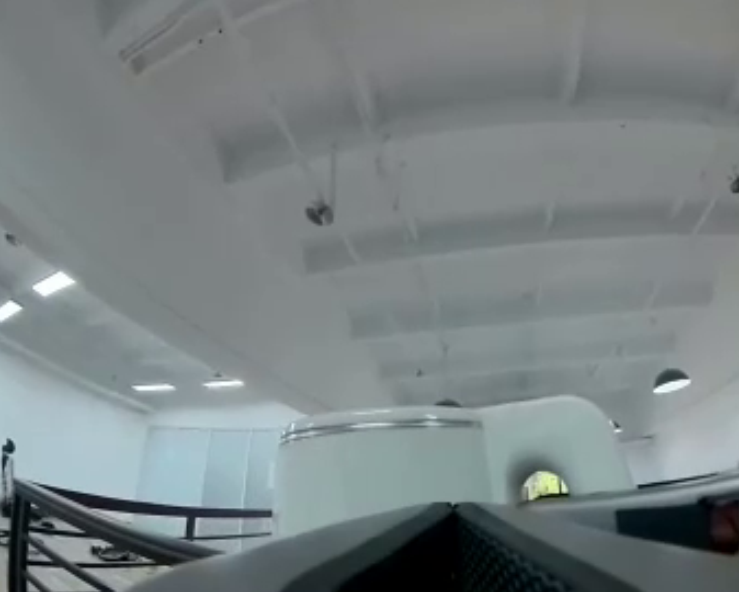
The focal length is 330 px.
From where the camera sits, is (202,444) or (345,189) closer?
(345,189)

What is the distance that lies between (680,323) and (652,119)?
12.378 ft

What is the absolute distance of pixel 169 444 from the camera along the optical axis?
565.3 cm

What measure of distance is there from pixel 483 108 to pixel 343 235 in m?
1.670

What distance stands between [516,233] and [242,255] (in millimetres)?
2610

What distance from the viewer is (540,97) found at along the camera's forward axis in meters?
1.954

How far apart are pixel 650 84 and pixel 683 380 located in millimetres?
3243

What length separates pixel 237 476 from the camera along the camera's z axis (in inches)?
201.51

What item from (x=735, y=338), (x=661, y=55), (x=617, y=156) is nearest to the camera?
(x=661, y=55)

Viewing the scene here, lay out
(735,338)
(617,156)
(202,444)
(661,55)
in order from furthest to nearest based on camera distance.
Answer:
(202,444)
(735,338)
(617,156)
(661,55)

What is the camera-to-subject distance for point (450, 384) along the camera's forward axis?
220.49 inches

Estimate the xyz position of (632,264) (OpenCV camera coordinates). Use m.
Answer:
(3.060, -0.446, 3.124)

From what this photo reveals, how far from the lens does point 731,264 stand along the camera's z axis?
105.67 inches

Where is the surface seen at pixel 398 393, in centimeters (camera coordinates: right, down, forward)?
(51.2, 187.2, 612.9)

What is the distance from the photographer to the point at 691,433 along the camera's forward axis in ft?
11.961

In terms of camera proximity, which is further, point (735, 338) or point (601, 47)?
point (735, 338)

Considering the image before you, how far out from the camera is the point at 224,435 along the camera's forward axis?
5591 mm

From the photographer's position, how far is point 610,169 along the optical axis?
231.8 centimetres

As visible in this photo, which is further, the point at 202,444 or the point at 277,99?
the point at 202,444

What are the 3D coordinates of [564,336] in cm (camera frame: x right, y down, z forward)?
(288.1, 57.7, 430.7)

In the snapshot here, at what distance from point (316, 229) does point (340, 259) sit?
44.5 centimetres

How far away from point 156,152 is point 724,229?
529.8cm

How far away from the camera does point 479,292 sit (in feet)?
12.903
